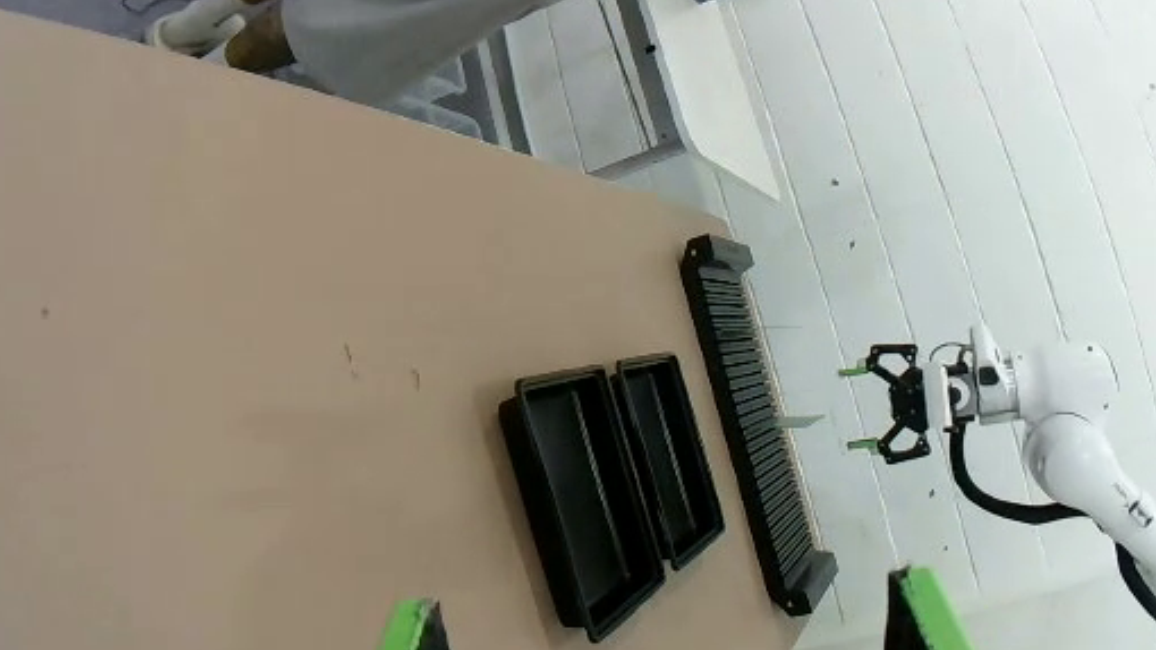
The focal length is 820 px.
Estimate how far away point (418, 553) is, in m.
0.446
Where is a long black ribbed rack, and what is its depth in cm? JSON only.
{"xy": [796, 569], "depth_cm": 100.8}
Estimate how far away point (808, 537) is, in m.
1.108
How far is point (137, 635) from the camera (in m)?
0.266
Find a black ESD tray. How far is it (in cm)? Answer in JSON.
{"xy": [561, 422], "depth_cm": 63.5}
